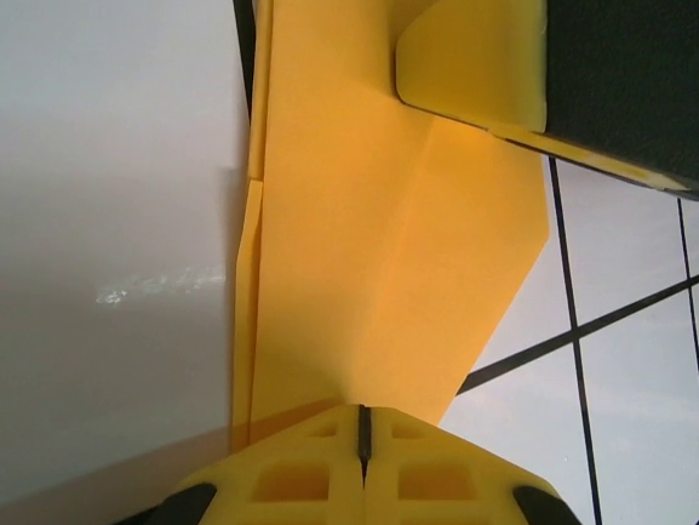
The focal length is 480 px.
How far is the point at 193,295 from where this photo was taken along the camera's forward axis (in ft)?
0.27

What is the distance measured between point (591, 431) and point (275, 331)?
0.395 ft

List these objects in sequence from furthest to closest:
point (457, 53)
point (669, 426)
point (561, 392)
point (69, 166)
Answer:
point (669, 426) > point (561, 392) > point (457, 53) > point (69, 166)

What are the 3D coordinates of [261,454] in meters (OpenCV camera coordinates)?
(-0.013, 0.029, 0.072)

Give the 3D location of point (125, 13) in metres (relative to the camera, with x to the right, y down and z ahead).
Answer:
(-0.036, -0.040, 0.077)

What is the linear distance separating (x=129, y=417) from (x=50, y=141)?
4.3 centimetres

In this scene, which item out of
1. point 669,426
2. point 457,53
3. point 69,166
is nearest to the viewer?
point 69,166

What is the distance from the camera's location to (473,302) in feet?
0.40

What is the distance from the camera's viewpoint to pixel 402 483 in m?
0.07

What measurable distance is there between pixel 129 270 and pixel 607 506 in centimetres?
16.6

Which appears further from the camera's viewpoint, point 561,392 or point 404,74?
point 561,392

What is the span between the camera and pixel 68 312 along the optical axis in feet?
0.23

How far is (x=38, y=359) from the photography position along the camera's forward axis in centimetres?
6.8

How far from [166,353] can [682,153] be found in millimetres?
90

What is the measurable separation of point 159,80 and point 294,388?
0.195ft

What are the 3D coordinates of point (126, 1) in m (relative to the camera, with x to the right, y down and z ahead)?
(-0.036, -0.042, 0.077)

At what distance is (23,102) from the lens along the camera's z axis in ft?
0.22

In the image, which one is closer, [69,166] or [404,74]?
[69,166]

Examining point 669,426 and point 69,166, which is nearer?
point 69,166

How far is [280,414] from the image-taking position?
0.293ft

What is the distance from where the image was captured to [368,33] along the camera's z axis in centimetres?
10.4

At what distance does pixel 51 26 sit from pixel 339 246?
0.06 m

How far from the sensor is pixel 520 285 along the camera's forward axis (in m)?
0.14
